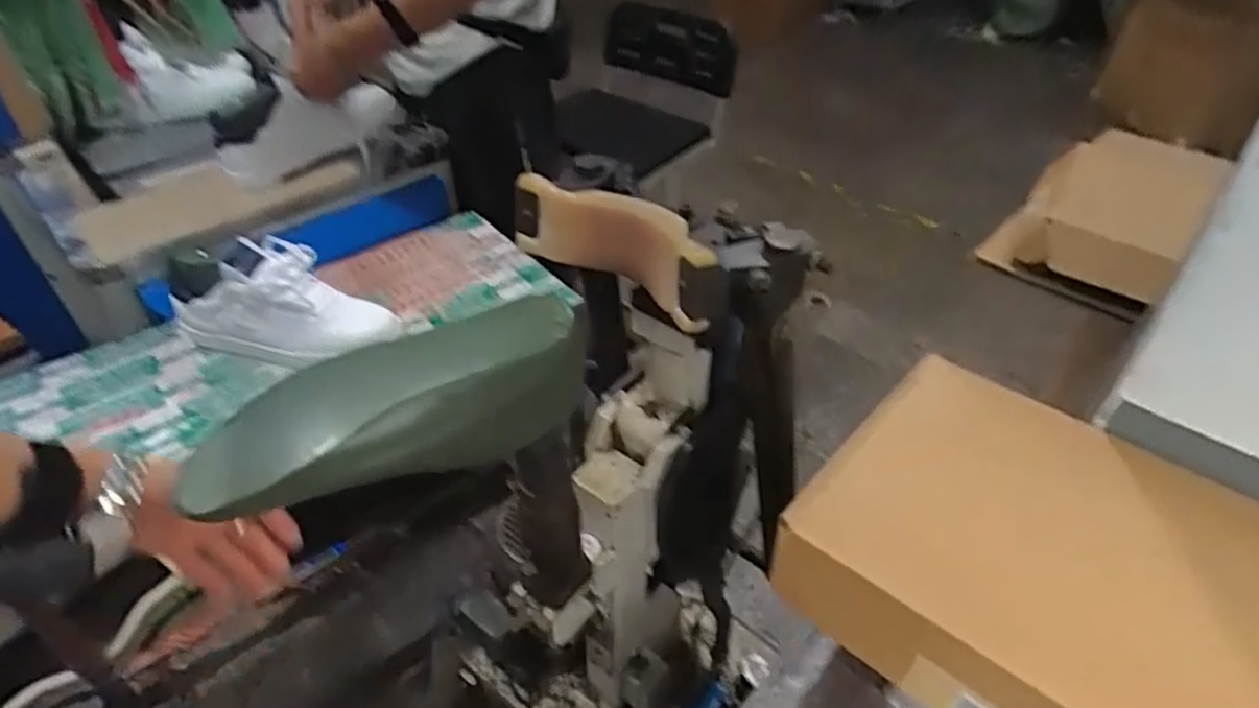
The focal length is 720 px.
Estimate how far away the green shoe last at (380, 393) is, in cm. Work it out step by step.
Opposite edges: (175, 488), (584, 359)
True size parallel to the image plane ≈ 30.9 cm
Size in the image = √((584 - 175)² + (488 - 359)²) = 429 px
Distance = focal length · true size / size in the image = 720 · 30.9 / 429 = 51.9 cm
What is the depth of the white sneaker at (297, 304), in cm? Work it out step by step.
Opposite edges: (173, 294), (383, 340)
True size parallel to the image plane ≈ 28.7 cm
Size in the image = √((383 - 173)² + (340 - 294)²) = 215 px
Distance = focal length · true size / size in the image = 720 · 28.7 / 215 = 96.1 cm
